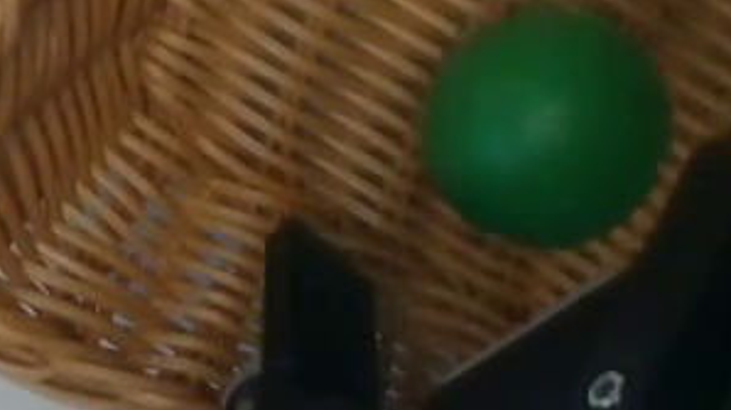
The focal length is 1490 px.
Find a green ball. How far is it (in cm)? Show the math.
Position in the image: (548, 111)
Opposite edges: (429, 96), (662, 155)
Apparent size = sqrt((662 - 429)**2 + (155 - 96)**2) = 240 px
Actual size ~ 4.2 cm
Distance = focal length * actual size / apparent size = 1490 * 4.2 / 240 = 26.1 cm
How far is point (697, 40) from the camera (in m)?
0.286
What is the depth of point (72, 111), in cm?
27.5
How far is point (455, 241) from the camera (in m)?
0.307
